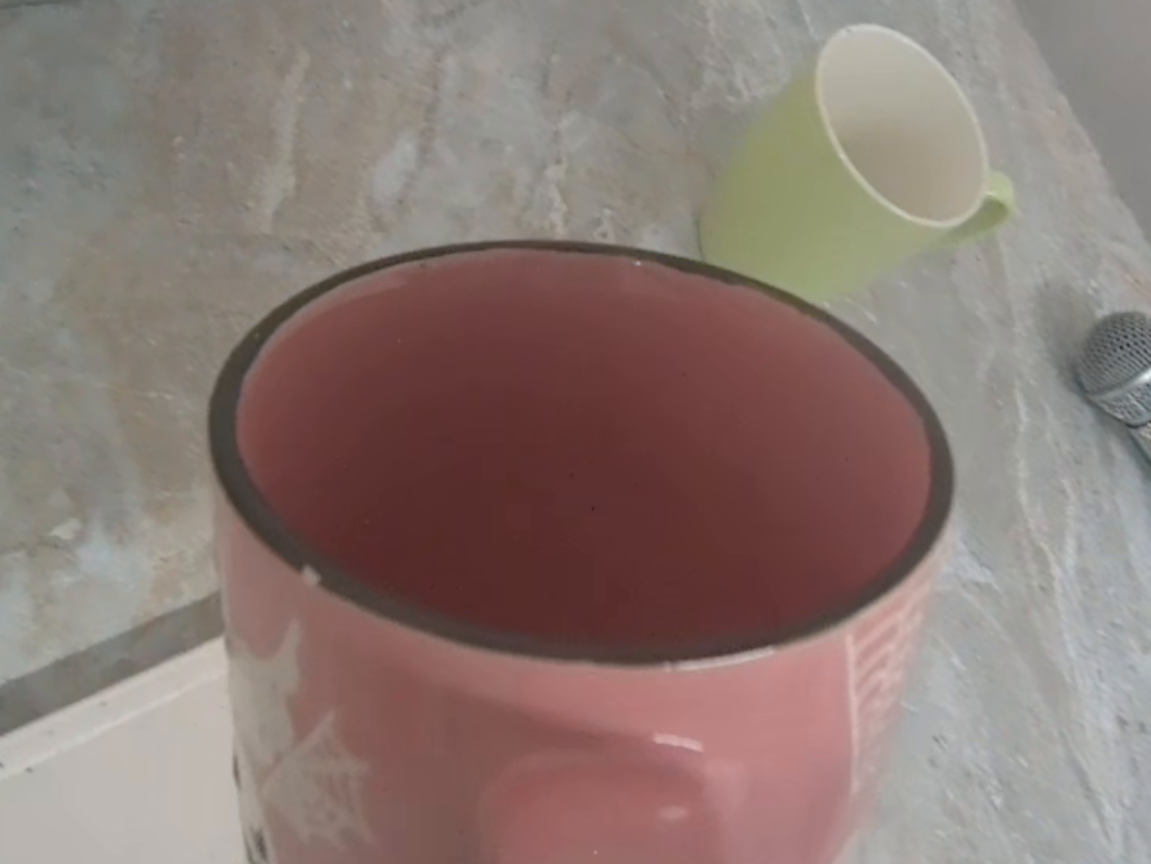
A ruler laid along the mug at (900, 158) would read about 12 centimeters.
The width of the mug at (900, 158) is 8 centimeters.
